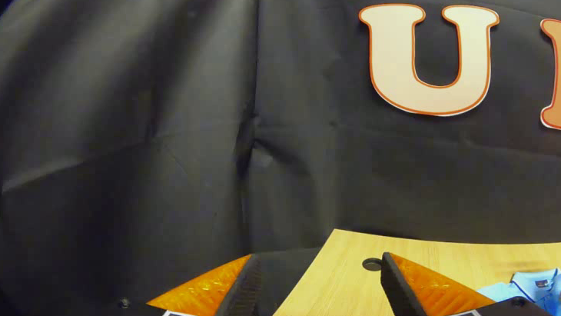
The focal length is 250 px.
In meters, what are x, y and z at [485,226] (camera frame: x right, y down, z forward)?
(0.551, 0.218, 0.476)

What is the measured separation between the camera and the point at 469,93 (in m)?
0.418

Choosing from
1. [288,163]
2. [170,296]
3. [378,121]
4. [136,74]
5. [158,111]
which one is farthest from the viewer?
[288,163]

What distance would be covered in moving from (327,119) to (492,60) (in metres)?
0.464

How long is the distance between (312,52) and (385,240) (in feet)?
2.085

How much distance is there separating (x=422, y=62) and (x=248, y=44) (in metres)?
0.437

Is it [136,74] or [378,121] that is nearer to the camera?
[136,74]

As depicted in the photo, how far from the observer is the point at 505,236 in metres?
0.445

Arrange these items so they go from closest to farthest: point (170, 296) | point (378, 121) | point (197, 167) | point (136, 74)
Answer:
1. point (170, 296)
2. point (136, 74)
3. point (197, 167)
4. point (378, 121)

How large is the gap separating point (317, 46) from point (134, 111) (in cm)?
48.8

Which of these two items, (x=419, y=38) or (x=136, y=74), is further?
(x=419, y=38)

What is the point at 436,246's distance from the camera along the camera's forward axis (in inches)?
21.49

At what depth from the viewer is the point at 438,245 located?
1.797 feet

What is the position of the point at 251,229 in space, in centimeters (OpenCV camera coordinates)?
(-8.6, 22.5, 66.2)

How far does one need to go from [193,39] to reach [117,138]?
0.945 ft

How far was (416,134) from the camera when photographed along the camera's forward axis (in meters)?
0.533

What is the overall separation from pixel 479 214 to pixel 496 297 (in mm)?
276

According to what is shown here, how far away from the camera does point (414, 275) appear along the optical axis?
0.102 meters

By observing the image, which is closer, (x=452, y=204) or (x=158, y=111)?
(x=158, y=111)

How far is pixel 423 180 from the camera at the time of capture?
0.552 meters

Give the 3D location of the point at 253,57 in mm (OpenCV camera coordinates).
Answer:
(-80, -297, 594)

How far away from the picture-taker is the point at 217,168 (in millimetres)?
548

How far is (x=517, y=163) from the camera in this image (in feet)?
1.258
